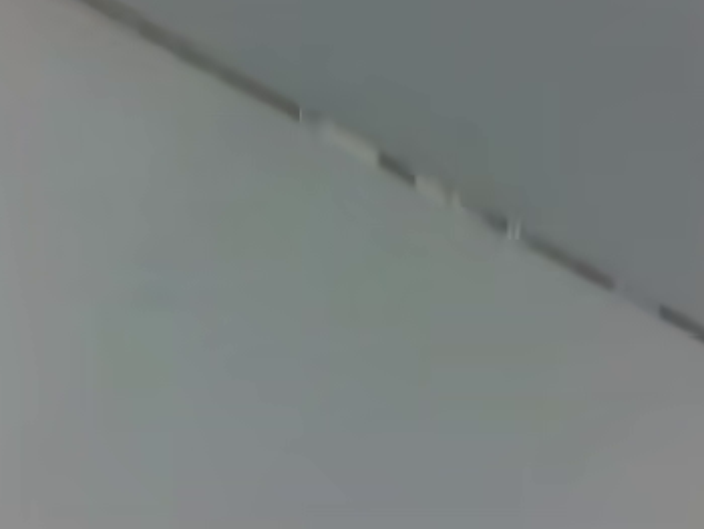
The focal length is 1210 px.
<question>quick q: point (x=423, y=61) farther from cam than point (x=487, y=298)?</question>
<answer>no</answer>
<question>How far does point (x=184, y=497) lie from the point of view of this shot? (Unit: meters)</question>
<answer>about 0.785 meters</answer>
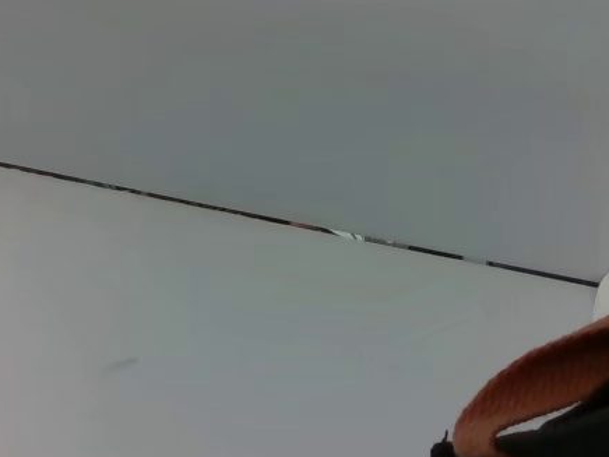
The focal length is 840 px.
<question>quick q: point (x=394, y=146) farther from cam than point (x=488, y=372)?</question>
<answer>no</answer>
<question>How far does point (x=457, y=408) lie from the point of view of this shot? (Unit: meters)</question>
<answer>about 0.778 meters</answer>
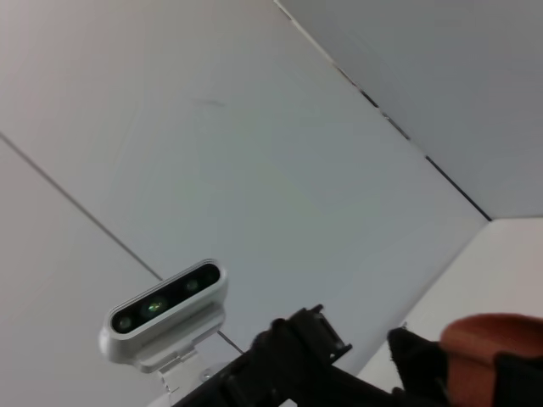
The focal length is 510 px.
<question>How far does point (x=343, y=177) lie from the point of view of this shot? (Unit: meters)</question>
<answer>about 0.775 meters</answer>
